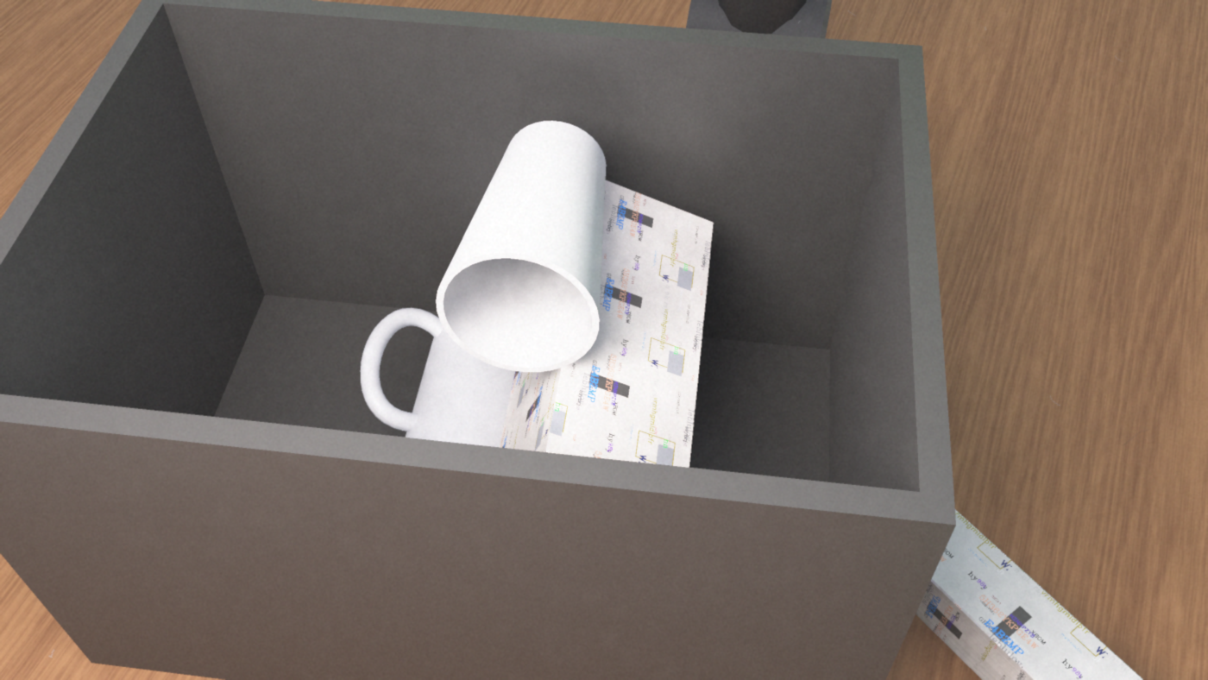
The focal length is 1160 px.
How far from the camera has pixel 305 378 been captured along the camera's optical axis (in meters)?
0.697

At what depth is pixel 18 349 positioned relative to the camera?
0.479 metres

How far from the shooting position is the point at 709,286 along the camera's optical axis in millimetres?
680

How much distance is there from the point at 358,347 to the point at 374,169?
124 mm

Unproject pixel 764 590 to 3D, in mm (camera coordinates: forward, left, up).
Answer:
(437, -60, -94)

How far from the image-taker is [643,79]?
57.0 cm

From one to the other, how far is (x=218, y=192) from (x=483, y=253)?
0.817 ft

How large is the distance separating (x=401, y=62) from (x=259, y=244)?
181mm

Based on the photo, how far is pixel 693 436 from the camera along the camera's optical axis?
26.36 inches

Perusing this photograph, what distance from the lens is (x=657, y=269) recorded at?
1.884ft

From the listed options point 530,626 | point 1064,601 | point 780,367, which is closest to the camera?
point 530,626

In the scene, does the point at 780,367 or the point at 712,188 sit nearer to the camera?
the point at 712,188

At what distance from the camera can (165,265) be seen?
0.600m

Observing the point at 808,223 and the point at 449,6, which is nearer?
the point at 808,223

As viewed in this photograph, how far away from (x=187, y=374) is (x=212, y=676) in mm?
164

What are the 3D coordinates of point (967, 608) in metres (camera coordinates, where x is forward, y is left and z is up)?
(0.563, -0.176, -0.130)

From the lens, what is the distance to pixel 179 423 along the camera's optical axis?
1.352ft

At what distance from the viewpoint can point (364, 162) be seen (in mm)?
638

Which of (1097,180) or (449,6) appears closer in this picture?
(1097,180)

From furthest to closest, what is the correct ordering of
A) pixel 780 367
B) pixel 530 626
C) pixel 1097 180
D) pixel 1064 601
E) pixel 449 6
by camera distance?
pixel 449 6, pixel 1097 180, pixel 780 367, pixel 1064 601, pixel 530 626

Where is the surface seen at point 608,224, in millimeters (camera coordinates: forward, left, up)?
(577, -2, 57)

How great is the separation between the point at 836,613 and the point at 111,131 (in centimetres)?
38.5

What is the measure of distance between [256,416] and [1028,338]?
469 millimetres
